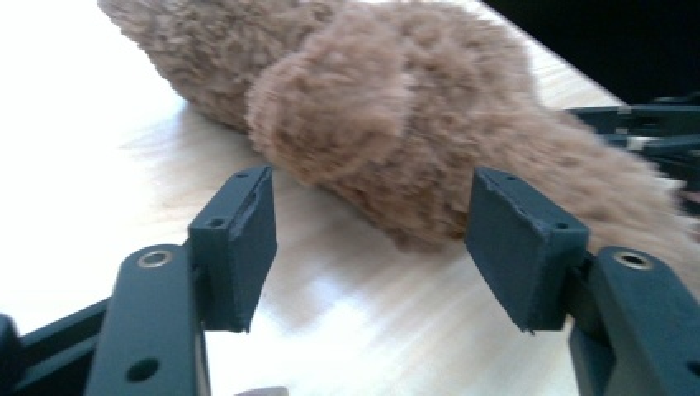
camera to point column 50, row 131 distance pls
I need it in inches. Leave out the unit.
8.9
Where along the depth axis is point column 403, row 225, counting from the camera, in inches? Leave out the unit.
8.0
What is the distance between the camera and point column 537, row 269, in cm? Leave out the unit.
7.9
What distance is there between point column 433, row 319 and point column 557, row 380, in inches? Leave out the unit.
3.0
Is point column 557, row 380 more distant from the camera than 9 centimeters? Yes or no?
Yes
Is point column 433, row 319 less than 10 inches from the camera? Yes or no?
Yes
